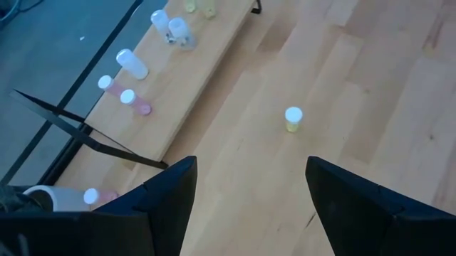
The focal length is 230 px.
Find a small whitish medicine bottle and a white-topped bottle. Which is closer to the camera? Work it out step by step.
Small whitish medicine bottle: pixel (293, 113), depth ≈ 36.7 cm
White-topped bottle: pixel (130, 62), depth ≈ 43.5 cm
Comparison: 36.7 < 43.5
Closer to the camera: small whitish medicine bottle
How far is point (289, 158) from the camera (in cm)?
40.7
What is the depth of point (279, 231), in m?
0.373
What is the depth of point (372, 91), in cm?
41.3
